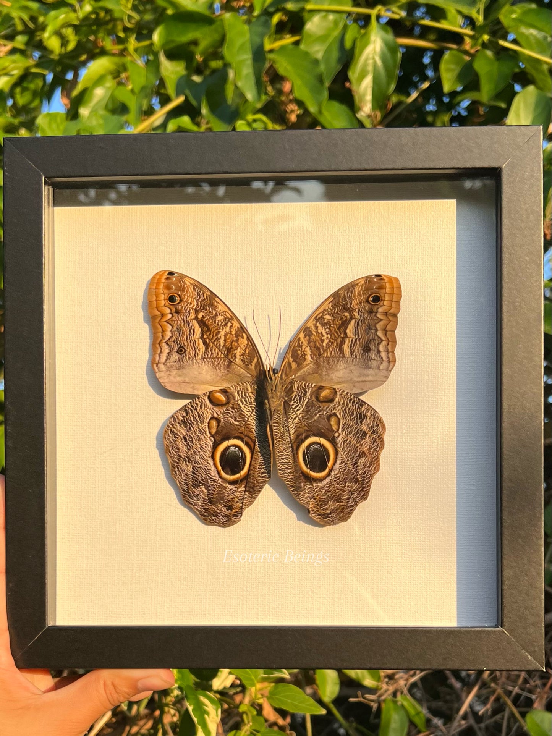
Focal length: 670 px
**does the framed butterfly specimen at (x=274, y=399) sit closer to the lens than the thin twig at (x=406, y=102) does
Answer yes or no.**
Yes.

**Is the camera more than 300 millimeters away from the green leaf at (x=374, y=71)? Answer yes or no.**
Yes.

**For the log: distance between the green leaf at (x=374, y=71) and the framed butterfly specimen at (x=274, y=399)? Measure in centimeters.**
Roughly 20.0 centimeters.

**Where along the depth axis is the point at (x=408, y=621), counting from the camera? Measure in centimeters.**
Roughly 34.2 centimeters.

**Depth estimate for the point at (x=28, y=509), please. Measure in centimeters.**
Roughly 34.1 centimeters.

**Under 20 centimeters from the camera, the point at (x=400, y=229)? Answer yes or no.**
No.

